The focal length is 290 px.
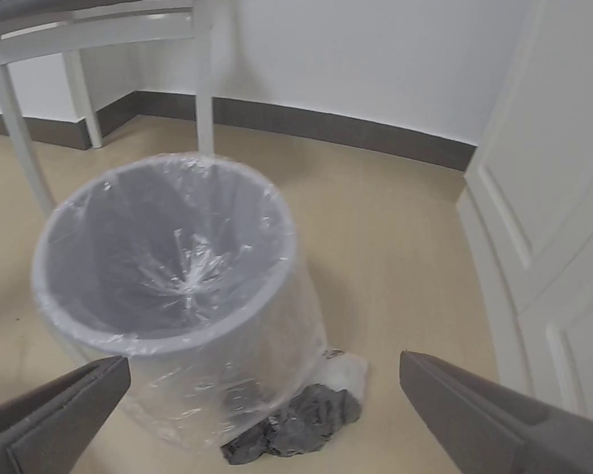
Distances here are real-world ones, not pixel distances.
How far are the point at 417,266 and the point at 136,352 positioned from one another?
21.11 inches

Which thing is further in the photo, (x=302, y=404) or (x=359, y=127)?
(x=359, y=127)

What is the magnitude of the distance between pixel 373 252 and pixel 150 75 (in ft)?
2.892

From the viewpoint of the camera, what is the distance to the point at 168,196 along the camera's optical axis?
317 mm

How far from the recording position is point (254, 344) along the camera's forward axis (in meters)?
0.203

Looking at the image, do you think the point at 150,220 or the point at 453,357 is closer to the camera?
the point at 150,220

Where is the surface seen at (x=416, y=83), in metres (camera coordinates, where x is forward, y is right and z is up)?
(0.726, 0.340, 0.411)

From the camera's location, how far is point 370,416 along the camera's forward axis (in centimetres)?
36.9

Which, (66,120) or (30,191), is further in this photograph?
(66,120)

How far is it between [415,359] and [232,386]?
16.3 centimetres

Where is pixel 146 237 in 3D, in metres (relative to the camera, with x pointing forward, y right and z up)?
(0.319, -0.176, -0.002)

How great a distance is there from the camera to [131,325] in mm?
273

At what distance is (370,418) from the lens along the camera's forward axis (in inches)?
14.42

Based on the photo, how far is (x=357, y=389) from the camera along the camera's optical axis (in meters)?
0.328

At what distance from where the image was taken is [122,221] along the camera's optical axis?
0.963 ft

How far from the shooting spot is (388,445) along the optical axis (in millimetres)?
342

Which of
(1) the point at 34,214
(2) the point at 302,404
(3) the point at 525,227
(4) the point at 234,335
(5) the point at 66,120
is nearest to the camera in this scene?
(4) the point at 234,335

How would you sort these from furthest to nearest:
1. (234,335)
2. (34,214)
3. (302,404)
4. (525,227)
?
(34,214) > (525,227) > (302,404) > (234,335)

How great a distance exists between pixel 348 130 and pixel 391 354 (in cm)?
65.4

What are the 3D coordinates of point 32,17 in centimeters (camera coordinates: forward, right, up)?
(23.3, -34.8, 29.2)

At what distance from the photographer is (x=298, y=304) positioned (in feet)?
0.784

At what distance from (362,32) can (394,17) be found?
0.305 feet

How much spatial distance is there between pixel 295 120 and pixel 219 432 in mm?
827
